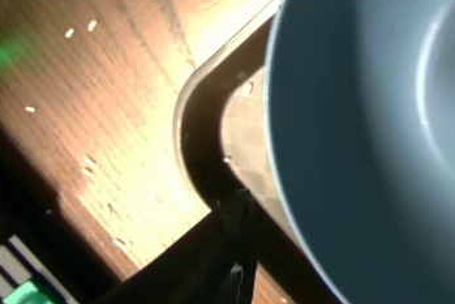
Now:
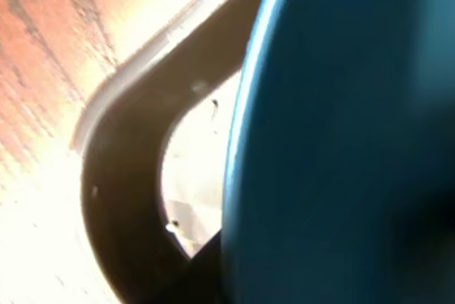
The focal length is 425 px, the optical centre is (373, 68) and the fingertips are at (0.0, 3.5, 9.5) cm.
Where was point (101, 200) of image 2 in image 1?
[190, 140]
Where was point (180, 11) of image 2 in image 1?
[232, 36]
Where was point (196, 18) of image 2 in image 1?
[241, 39]
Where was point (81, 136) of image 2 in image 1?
[180, 105]
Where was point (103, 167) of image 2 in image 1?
[192, 122]
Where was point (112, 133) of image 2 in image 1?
[196, 103]
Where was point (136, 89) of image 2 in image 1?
[207, 79]
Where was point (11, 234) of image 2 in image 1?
[128, 170]
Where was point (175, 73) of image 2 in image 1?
[228, 69]
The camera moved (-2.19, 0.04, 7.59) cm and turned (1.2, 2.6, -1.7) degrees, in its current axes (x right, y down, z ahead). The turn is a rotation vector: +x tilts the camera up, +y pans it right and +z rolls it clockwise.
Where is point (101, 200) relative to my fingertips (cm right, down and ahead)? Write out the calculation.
Same point in image 1: (190, 140)
Lens distortion: small
Corrected for the turn = (190, 140) rotated by (-1.2, -2.6, 1.7) degrees = (164, 145)
Disparity in x = 164 - 101 = 63 px
Pixels from centre = 164 - 373 = -209 px
Depth = (focal length × move right - pixels from centre × move ahead) / disparity = (425 × (-2.19) - (-209) × 7.59) / 63 = (-930.75 - (-1586.31)) / 63 = 655.56 / 63 = 10.4 cm
Right of the camera = (x - centre x) × depth / focal length = (101 - 373) × 10.4 / 425 = -6.7 cm
Down from the camera = (y - centre y) × depth / focal length = (200 - 68) × 10.4 / 425 = 3.2 cm
Offset = (right, down, depth) - fingertips = (-6.7, 3.2, 10.4) - (0.0, 3.5, 9.5) = (-6.7, -0.3, 0.9) cm
Between the fingers? no
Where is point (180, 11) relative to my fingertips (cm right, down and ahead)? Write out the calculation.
Same point in image 1: (232, 36)
Lens distortion: small
Corrected for the turn = (232, 36) rotated by (-1.2, -2.6, 1.7) degrees = (211, 40)
Disparity in x = 211 - 180 = 31 px
Pixels from centre = 211 - 373 = -162 px
Depth = (focal length × move right - pixels from centre × move ahead) / disparity = (425 × (-2.19) - (-162) × 7.59) / 31 = (-930.75 - (-1229.58)) / 31 = 298.83 / 31 = 9.6 cm
Right of the camera = (x - centre x) × depth / focal length = (180 - 373) × 9.6 / 425 = -4.4 cm
Down from the camera = (y - centre y) × depth / focal length = (11 - 68) × 9.6 / 425 = -1.3 cm
Offset = (right, down, depth) - fingertips = (-4.4, -1.3, 9.6) - (0.0, 3.5, 9.5) = (-4.4, -4.8, 0.1) cm
Between the fingers? no
